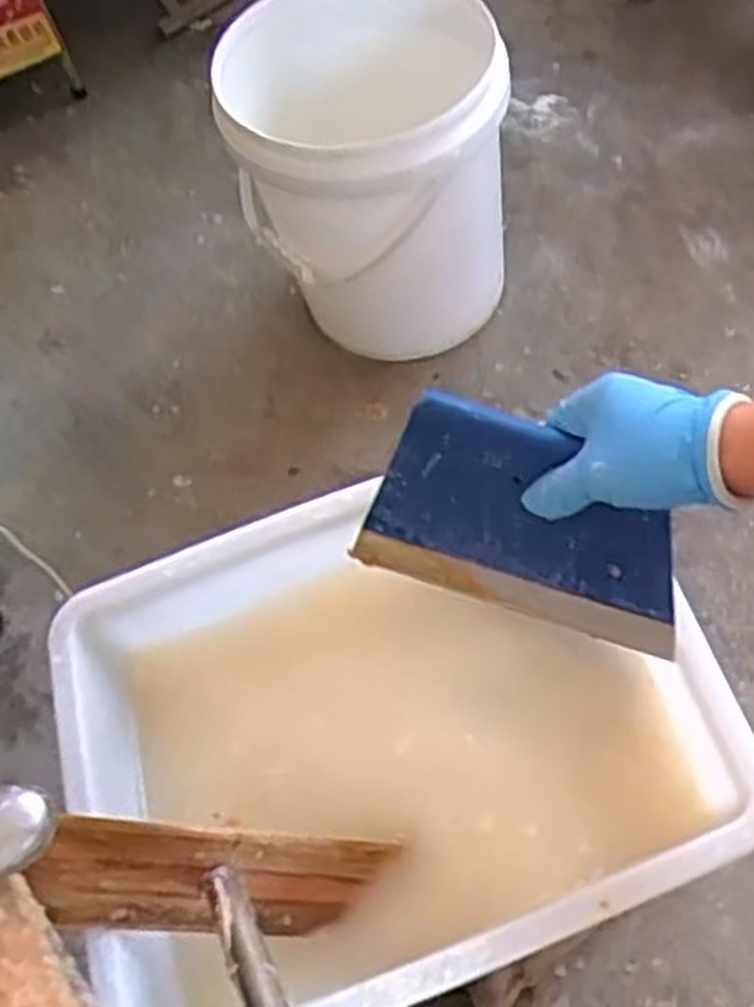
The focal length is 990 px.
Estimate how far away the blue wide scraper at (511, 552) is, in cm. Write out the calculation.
Opposite edges: (355, 540), (676, 645)
Real size ≈ 18.9 cm
Apparent size = √((676 − 355)² + (645 − 540)²) = 338 px
Distance = focal length × real size / apparent size = 990 × 18.9 / 338 = 55.4 cm
